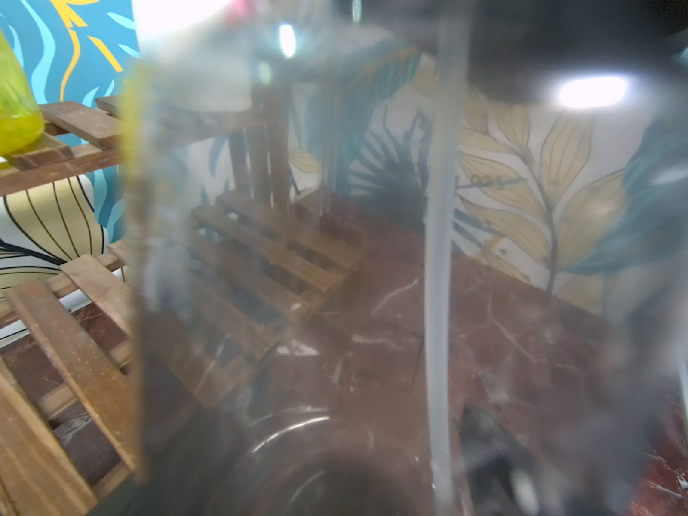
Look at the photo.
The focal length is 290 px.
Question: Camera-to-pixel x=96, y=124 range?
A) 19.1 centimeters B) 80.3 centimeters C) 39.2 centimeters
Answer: A

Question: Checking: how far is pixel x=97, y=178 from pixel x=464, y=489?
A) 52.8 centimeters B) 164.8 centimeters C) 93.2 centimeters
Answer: A

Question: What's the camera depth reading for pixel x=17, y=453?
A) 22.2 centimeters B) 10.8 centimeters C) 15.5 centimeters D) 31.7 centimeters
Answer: C

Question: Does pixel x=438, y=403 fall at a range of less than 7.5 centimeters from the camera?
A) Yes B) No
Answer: B

